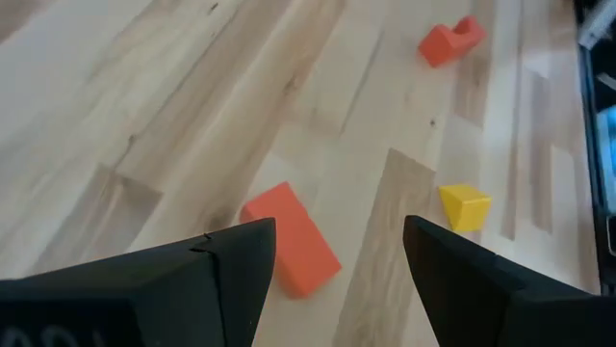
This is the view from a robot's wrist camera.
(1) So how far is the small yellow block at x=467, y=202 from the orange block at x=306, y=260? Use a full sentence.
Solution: The segment joining the small yellow block at x=467, y=202 and the orange block at x=306, y=260 has a length of 148 mm.
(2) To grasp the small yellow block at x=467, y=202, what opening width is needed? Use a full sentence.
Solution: The small yellow block at x=467, y=202 measures 35 mm across.
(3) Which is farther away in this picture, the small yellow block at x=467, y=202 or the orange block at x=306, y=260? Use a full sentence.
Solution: Of the pair the small yellow block at x=467, y=202 and the orange block at x=306, y=260, the one farther out is the small yellow block.
